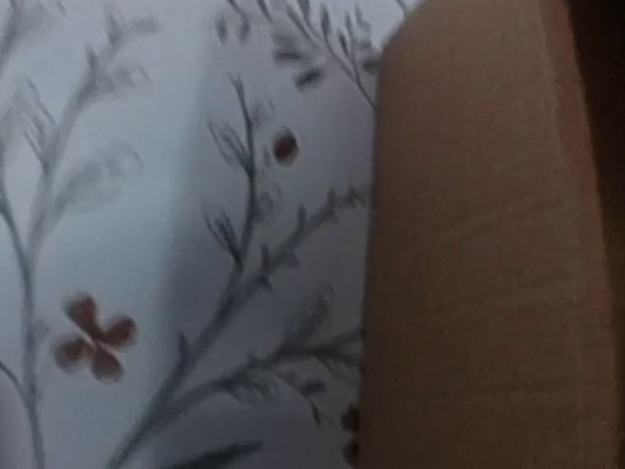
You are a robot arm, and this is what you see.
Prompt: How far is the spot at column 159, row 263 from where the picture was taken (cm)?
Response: 9.7 centimetres from the camera.

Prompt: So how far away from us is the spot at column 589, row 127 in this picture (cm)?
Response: The spot at column 589, row 127 sits about 7.9 centimetres away.

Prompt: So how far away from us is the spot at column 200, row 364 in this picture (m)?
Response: The camera is 0.097 metres from the spot at column 200, row 364.

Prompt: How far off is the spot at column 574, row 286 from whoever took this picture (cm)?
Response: Close to 7.3 centimetres.

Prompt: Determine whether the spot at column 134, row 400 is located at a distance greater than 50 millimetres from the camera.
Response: yes

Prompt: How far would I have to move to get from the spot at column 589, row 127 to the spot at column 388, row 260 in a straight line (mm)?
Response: They're about 55 millimetres apart.

